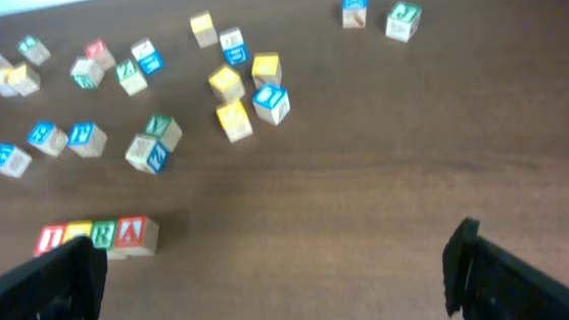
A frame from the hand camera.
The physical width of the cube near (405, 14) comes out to four centimetres.
